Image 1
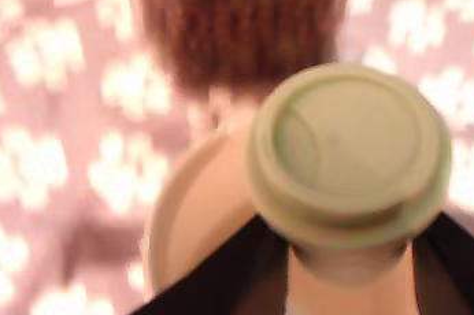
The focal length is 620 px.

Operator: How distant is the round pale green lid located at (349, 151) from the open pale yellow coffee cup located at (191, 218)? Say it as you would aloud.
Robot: Ten centimetres.
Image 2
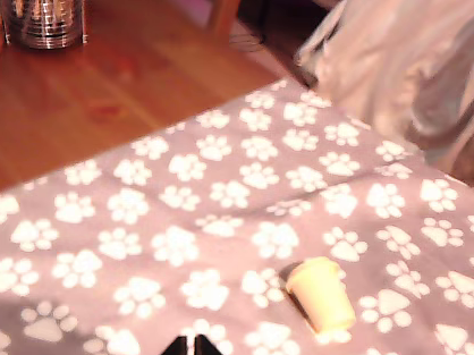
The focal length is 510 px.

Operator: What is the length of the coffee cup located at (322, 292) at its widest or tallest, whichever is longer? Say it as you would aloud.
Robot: Five centimetres.
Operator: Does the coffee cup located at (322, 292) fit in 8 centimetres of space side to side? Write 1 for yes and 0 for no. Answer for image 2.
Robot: 1
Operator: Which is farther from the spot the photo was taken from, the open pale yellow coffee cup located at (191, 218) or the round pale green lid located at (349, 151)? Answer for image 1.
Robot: The open pale yellow coffee cup.
